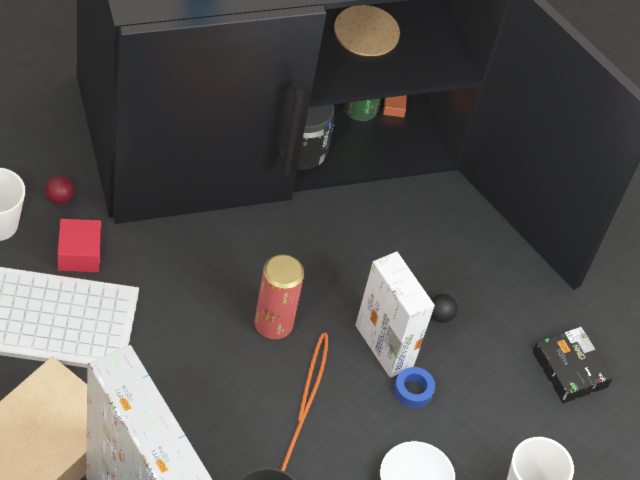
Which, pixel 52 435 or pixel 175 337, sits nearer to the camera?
pixel 52 435

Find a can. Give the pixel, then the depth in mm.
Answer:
(278, 296), 2047 mm

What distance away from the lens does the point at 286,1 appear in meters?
1.959

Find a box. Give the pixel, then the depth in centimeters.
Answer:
[394,314], 203.8 centimeters

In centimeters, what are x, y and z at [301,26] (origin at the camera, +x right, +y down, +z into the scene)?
(-2.3, -26.6, 196.6)

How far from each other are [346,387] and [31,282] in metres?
0.446

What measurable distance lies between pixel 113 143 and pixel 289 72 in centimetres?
25.5

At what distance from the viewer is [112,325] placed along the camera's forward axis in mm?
2098

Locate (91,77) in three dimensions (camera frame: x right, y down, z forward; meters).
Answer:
(-0.317, -0.226, 2.188)

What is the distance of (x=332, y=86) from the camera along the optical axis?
7.032ft

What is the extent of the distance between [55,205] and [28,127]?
0.146 meters

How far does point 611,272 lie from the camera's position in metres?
2.275

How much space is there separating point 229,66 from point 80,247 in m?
0.342

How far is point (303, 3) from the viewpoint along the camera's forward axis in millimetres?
1961

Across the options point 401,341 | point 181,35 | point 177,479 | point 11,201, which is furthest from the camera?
point 11,201

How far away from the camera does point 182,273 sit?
2180mm

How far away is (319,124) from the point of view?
2222 millimetres

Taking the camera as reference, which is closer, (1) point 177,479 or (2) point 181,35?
(1) point 177,479

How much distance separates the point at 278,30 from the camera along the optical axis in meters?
1.961
